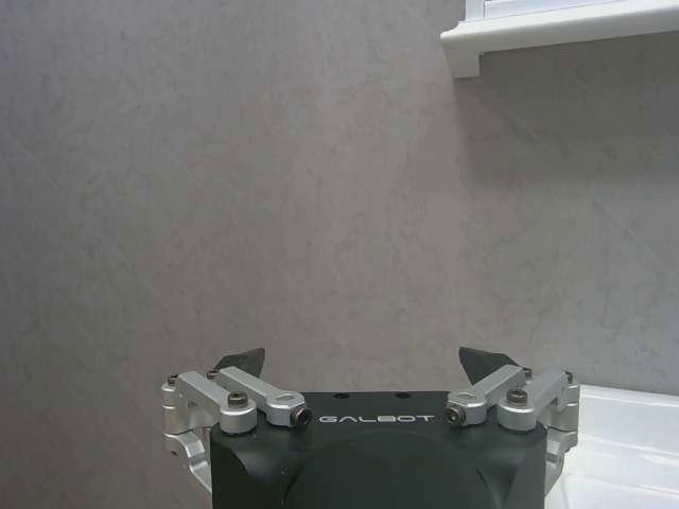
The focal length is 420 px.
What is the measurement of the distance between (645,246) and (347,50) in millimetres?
471

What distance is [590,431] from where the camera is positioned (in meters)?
0.517

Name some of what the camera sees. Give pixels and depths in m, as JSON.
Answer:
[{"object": "grey wall", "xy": [266, 190], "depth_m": 0.659}]

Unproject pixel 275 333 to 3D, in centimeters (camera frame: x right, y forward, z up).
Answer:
(-11.3, 69.4, -12.6)

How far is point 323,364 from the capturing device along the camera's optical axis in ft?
2.219

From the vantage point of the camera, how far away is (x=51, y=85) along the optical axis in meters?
0.777

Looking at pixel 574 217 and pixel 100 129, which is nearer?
pixel 574 217

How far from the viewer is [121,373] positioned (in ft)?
2.760

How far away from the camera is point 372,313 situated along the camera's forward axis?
637 millimetres

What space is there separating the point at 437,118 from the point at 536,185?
15.8 centimetres

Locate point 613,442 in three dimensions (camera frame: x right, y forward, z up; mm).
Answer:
(338, 509, -230)

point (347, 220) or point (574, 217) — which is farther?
point (347, 220)

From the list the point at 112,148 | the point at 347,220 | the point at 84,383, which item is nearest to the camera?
the point at 347,220

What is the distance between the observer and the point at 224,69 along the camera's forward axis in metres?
0.656

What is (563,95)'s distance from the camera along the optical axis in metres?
0.510

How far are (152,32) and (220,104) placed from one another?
0.182m

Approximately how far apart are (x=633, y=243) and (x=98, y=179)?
0.878m

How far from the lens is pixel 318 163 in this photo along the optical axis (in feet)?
2.056
